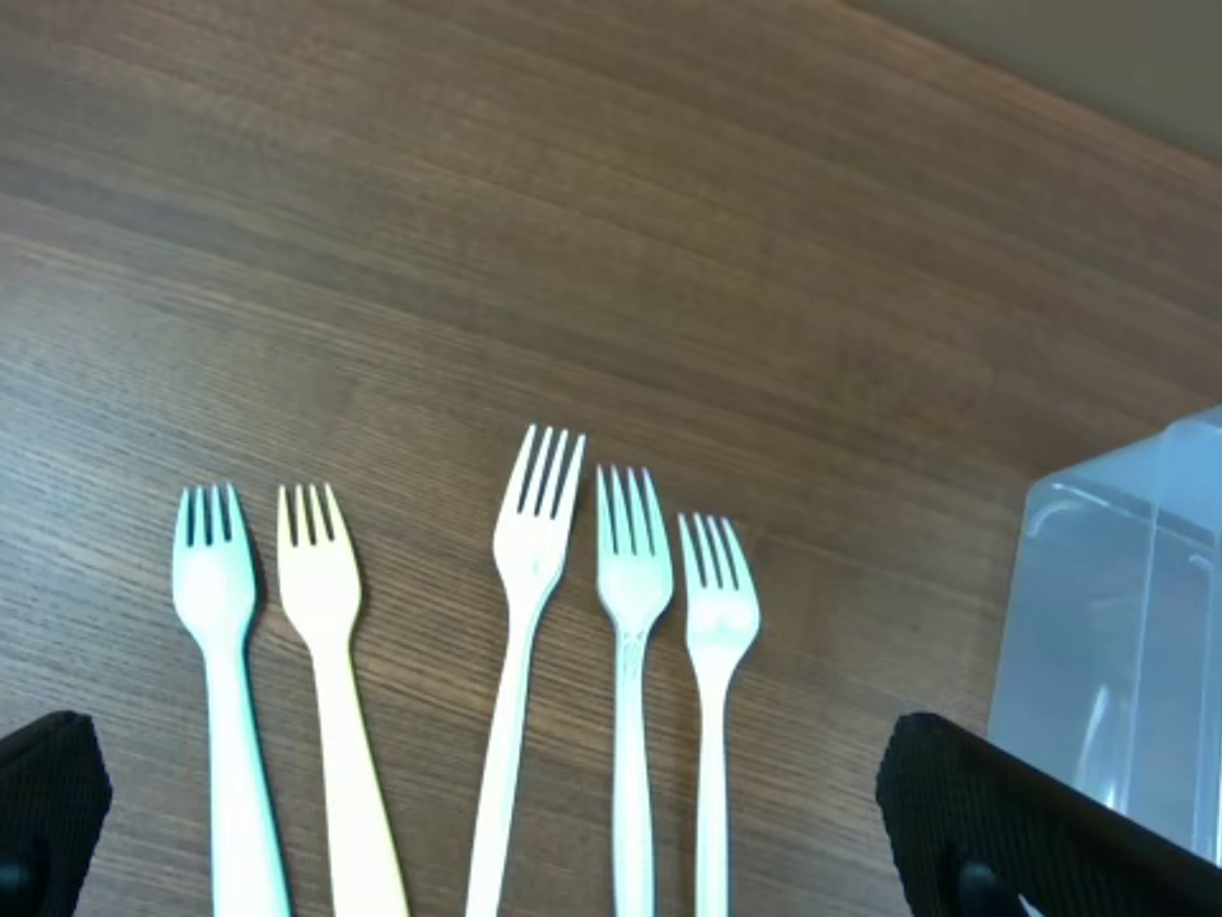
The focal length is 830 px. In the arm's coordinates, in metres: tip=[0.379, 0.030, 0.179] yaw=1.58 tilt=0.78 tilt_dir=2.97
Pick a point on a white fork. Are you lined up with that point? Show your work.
White fork: at (540, 495)
Going straight down, the gripper lands at: (395, 730)
Gap right in the image ≈ 0.050 m
Gap up in the image ≈ 0.084 m
Image right, in the arm's axes = (cos(yaw), sin(yaw)) = (cos(1.58), sin(1.58)) = (-0.009, 1.000)
Image up, in the arm's axes = (-sin(yaw), cos(yaw)) = (-1.000, -0.009)
Move = gap right × image right + gap up × image up = 0.050 × (-0.009, 1.000) + 0.084 × (-1.000, -0.009) = (-0.084, 0.049) m
New position = tip + move = (0.379, 0.030) + (-0.084, 0.049) = (0.295, 0.079) m
Distance to move = √((-0.084)² + 0.049²) = 0.097 m
Lined up (within 0.02 m)? 0.097 ≥ 0.02, so no
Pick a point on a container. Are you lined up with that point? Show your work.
Container: at (1151, 701)
Going straight down, the gripper lands at: (395, 730)
Gap right in the image ≈ 0.234 m
Gap up in the image ≈ 0.011 m
Image right, in the arm's axes = (cos(yaw), sin(yaw)) = (cos(1.58), sin(1.58)) = (-0.009, 1.000)
Image up, in the arm's axes = (-sin(yaw), cos(yaw)) = (-1.000, -0.009)
Move = gap right × image right + gap up × image up = 0.234 × (-0.009, 1.000) + 0.011 × (-1.000, -0.009) = (-0.013, 0.234) m
New position = tip + move = (0.379, 0.030) + (-0.013, 0.234) = (0.366, 0.264) m
Distance to move = √((-0.013)² + 0.234²) = 0.234 m
Lined up (within 0.02 m)? 0.234 ≥ 0.02, so no
